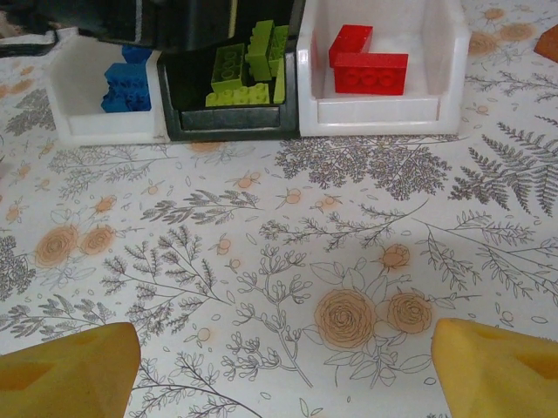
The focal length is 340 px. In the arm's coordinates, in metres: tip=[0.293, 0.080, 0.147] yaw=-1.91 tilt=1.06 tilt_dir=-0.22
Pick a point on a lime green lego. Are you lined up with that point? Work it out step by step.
Lime green lego: pixel (229, 71)
Going straight down, the gripper lands at: (330, 394)
Gap right in the picture: about -0.073 m
Gap up in the picture: about 0.292 m
Picture right, in the arm's axes = (cos(yaw), sin(yaw)) = (cos(-1.91), sin(-1.91)) = (-0.333, -0.943)
Picture up, in the arm's axes = (-sin(yaw), cos(yaw)) = (0.943, -0.333)
Move = gap right * picture right + gap up * picture up = -0.073 * (-0.333, -0.943) + 0.292 * (0.943, -0.333) = (0.300, -0.028) m
Goal = tip + move = (0.293, 0.080) + (0.300, -0.028) = (0.593, 0.052) m
Length of the move = sqrt(0.300^2 + (-0.028)^2) = 0.301 m
Lined up (within 0.02 m)? 0.301 >= 0.02, so no
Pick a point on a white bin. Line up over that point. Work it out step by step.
White bin: pixel (427, 30)
Going straight down, the gripper lands at: (330, 394)
Gap right in the picture: about 0.123 m
Gap up in the picture: about 0.298 m
Picture right, in the arm's axes = (cos(yaw), sin(yaw)) = (cos(-1.91), sin(-1.91)) = (-0.333, -0.943)
Picture up, in the arm's axes = (-sin(yaw), cos(yaw)) = (0.943, -0.333)
Move = gap right * picture right + gap up * picture up = 0.123 * (-0.333, -0.943) + 0.298 * (0.943, -0.333) = (0.240, -0.215) m
Goal = tip + move = (0.293, 0.080) + (0.240, -0.215) = (0.533, -0.135) m
Length of the move = sqrt(0.240^2 + (-0.215)^2) = 0.322 m
Lined up before the move (within 0.02 m)? 0.322 >= 0.02, so no
